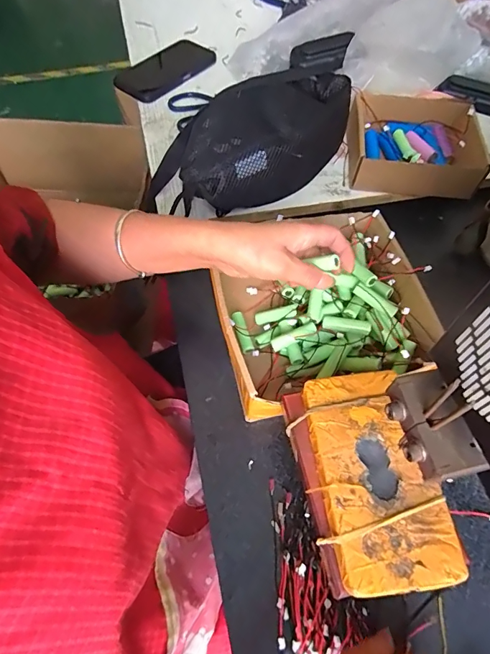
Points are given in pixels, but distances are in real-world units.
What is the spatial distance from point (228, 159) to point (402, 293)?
24.1 cm

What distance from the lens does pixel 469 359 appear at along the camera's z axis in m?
0.185

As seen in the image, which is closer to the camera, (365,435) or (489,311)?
(489,311)

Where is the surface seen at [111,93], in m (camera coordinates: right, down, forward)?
(-0.732, -1.280, 2.218)

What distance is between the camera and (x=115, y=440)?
0.872 ft

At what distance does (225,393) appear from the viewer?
425 millimetres

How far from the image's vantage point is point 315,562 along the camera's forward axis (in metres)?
0.341

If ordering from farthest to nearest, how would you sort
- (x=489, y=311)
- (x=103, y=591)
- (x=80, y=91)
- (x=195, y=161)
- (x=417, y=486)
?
(x=80, y=91), (x=195, y=161), (x=417, y=486), (x=103, y=591), (x=489, y=311)

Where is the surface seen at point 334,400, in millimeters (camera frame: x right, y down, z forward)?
(71, 58, 319)

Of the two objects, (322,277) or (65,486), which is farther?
(322,277)

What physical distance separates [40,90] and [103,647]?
260.6 centimetres

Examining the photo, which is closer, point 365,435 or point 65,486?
point 65,486

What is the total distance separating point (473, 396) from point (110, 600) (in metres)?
0.225

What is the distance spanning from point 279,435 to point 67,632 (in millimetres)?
240

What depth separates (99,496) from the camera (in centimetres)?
24.0

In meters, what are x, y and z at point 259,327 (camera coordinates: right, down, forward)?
(0.016, 0.000, 0.456)

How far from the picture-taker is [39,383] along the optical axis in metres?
0.238

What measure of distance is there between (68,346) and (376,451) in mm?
230

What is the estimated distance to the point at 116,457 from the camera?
0.857ft

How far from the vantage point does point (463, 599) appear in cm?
33.6

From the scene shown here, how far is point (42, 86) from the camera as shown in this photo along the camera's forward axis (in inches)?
84.63

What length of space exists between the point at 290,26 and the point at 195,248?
0.552 meters

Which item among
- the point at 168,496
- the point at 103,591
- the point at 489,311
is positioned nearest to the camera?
the point at 489,311
